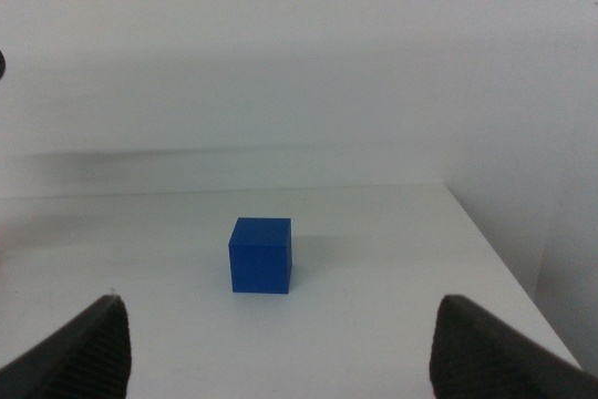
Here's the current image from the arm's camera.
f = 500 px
- How far is the blue cube from the end effector fingertips?
- 0.307 m
